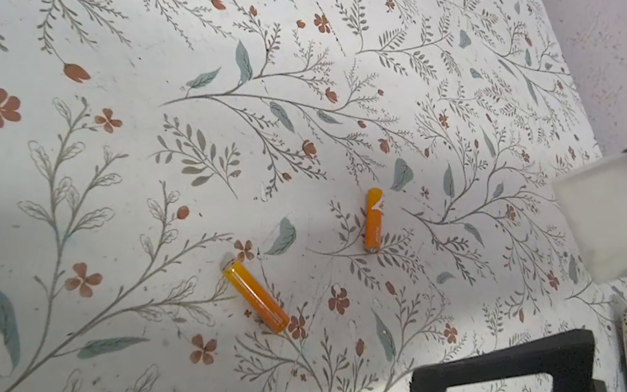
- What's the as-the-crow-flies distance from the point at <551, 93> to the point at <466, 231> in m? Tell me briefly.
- Straight line: 0.325 metres.
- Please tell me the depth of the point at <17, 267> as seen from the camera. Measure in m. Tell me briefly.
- 0.172 metres from the camera.
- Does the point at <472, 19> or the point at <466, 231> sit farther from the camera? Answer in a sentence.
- The point at <472, 19> is deeper.
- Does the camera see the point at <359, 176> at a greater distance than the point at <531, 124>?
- no
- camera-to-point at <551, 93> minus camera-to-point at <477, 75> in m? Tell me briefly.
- 0.114 metres more distance.
